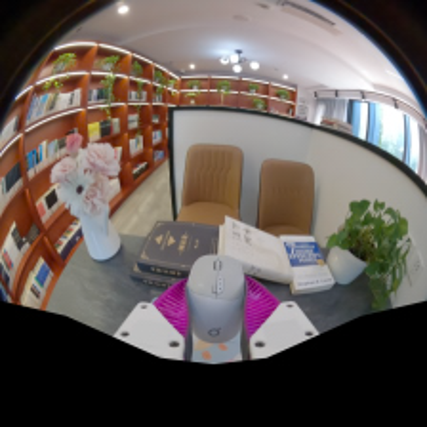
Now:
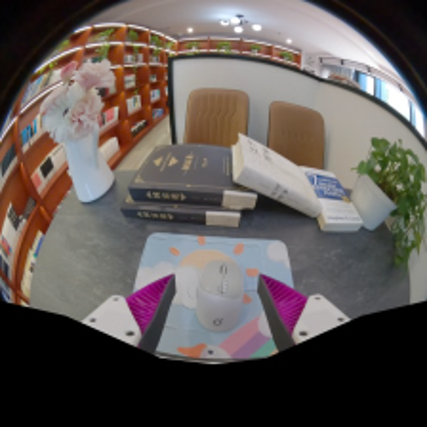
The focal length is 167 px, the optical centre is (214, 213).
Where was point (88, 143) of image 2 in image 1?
[100, 219]
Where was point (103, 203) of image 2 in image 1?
[113, 264]
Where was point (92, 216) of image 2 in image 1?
[104, 274]
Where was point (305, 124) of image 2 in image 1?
[295, 180]
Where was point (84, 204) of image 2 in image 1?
[96, 262]
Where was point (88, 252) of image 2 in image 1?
[103, 304]
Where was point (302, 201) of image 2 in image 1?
[274, 274]
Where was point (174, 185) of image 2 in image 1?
[172, 264]
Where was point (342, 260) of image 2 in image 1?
[309, 316]
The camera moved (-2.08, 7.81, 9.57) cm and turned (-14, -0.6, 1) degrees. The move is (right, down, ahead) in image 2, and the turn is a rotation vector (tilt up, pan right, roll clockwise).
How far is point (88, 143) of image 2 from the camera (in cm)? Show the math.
In image 1: (100, 219)
Lens distortion: too large to triangulate
Depth by eye ≈ 25.9 cm
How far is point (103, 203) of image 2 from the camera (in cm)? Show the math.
In image 1: (113, 264)
Lens distortion: too large to triangulate
Depth by eye ≈ 34.5 cm
